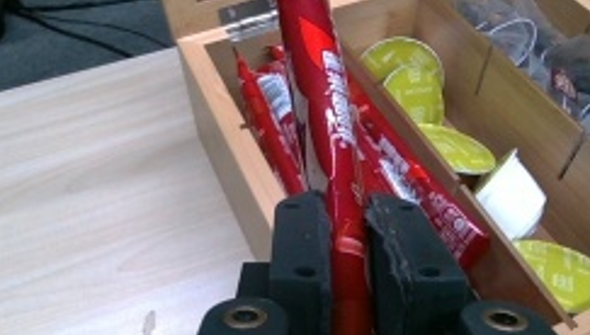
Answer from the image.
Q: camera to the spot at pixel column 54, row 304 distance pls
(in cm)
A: About 26.9 cm
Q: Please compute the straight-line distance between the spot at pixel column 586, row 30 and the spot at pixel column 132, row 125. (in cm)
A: About 28.3 cm
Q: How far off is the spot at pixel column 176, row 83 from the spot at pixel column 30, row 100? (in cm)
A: About 10.3 cm
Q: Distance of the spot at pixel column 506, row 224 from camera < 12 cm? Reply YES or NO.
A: NO
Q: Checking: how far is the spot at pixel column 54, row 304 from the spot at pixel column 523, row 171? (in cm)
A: About 24.6 cm
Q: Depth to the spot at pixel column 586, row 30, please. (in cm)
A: About 30.2 cm
